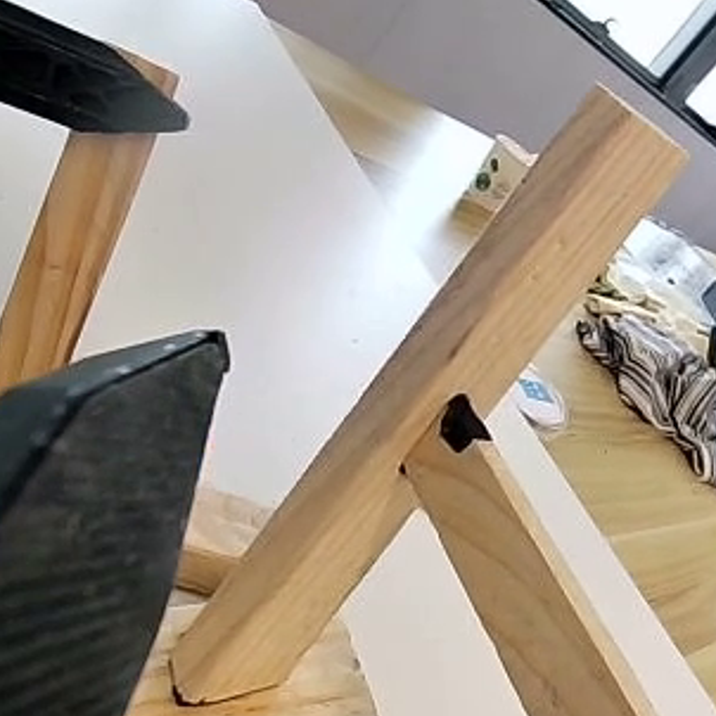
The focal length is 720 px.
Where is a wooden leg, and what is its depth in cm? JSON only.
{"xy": [610, 164], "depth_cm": 19.0}
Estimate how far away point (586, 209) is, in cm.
19.4
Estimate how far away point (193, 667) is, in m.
0.223
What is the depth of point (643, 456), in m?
0.690
